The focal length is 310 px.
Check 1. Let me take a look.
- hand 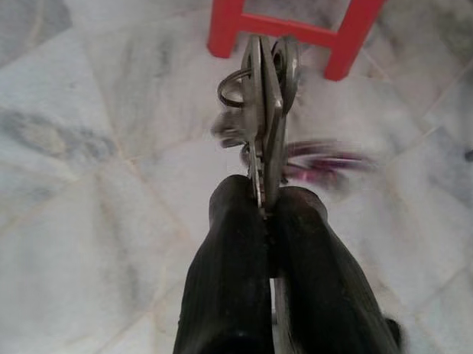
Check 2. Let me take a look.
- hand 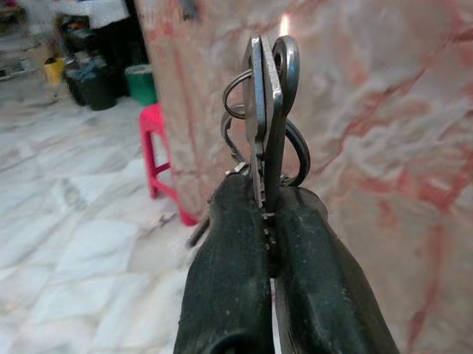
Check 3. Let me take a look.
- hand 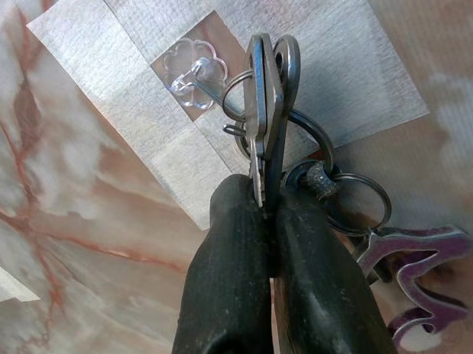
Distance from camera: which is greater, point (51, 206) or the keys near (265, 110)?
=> Point (51, 206)
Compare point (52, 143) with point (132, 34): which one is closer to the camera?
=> Point (132, 34)
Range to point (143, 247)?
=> 190 millimetres
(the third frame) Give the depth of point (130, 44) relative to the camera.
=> 119 millimetres
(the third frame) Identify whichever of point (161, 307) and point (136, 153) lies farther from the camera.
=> Point (161, 307)
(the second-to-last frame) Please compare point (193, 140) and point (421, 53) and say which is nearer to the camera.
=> Point (421, 53)
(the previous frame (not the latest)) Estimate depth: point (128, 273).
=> 1132 millimetres
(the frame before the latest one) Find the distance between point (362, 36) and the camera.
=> 387 millimetres
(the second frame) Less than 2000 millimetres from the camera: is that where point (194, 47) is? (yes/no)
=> Yes
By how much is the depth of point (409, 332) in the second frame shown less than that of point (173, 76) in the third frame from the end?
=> 212 millimetres
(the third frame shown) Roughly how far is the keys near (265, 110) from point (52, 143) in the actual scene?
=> 132 millimetres
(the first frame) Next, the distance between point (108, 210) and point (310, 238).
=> 646 millimetres
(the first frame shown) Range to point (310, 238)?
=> 65 millimetres
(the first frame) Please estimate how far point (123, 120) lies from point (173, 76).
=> 160 millimetres
